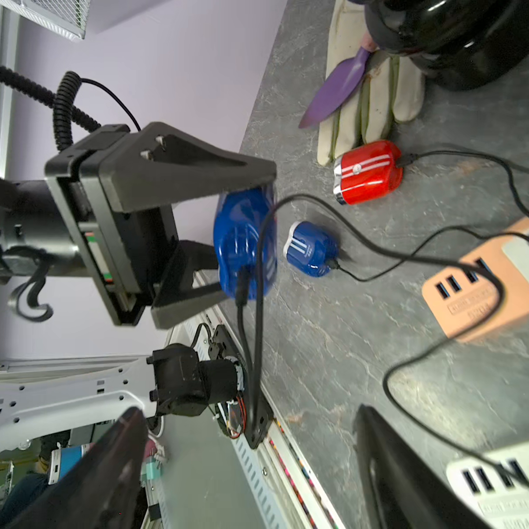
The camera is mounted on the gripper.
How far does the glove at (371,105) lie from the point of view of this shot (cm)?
Looks like 33.1 cm.
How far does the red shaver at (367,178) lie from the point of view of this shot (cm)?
Looks like 30.0 cm.
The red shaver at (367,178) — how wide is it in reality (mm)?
Best guess: 63 mm.
